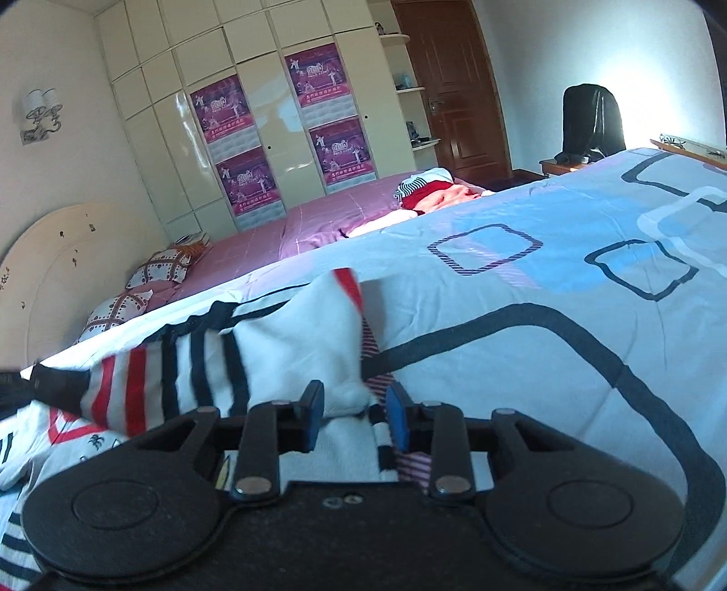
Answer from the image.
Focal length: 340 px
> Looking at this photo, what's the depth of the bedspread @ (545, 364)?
22 centimetres.
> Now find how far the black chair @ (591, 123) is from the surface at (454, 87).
144 centimetres.
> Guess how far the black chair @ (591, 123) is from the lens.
166 centimetres.
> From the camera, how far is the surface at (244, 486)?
6 centimetres.
